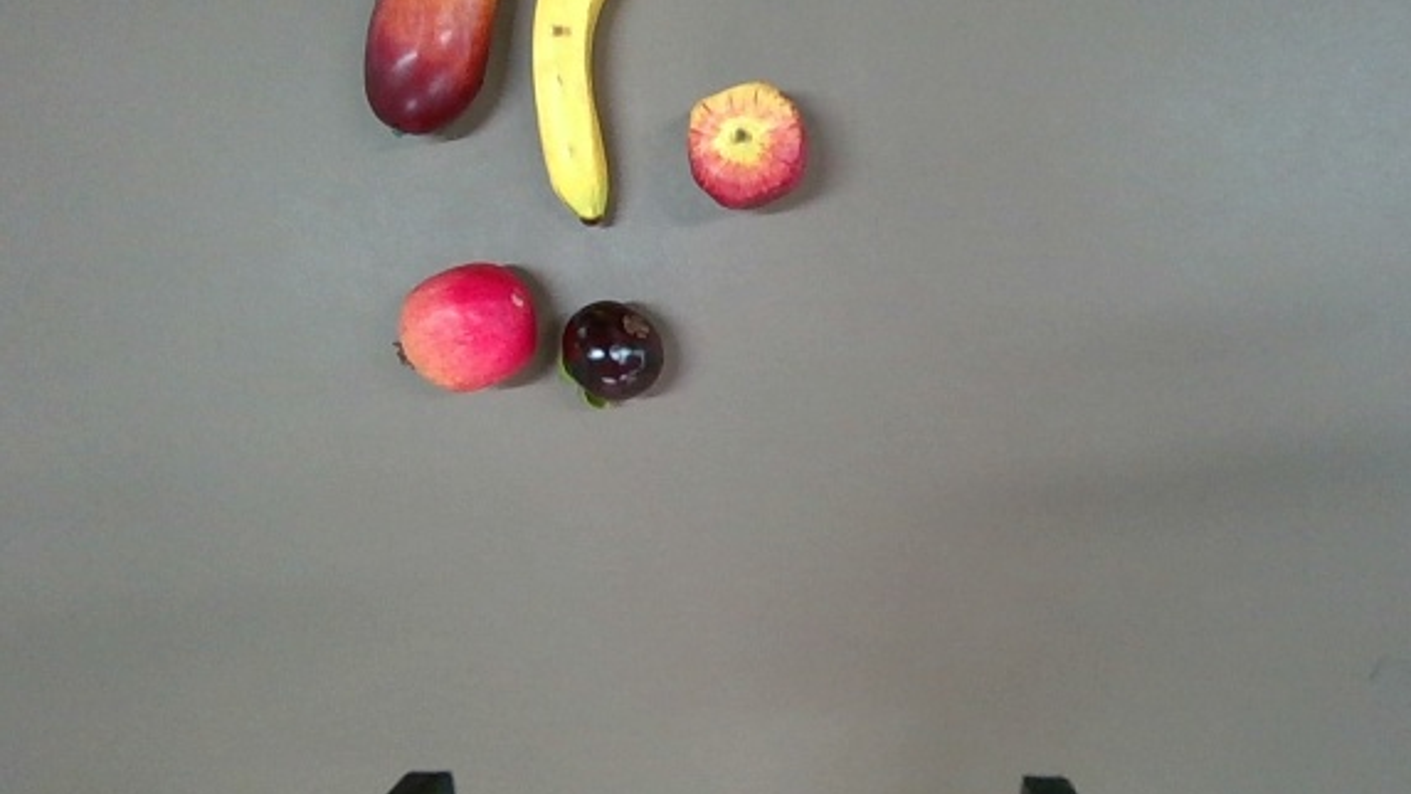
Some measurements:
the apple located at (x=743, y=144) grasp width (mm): 67
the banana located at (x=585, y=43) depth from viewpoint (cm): 54.7
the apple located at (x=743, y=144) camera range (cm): 52.3
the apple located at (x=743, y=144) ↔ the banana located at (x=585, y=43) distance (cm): 11.7
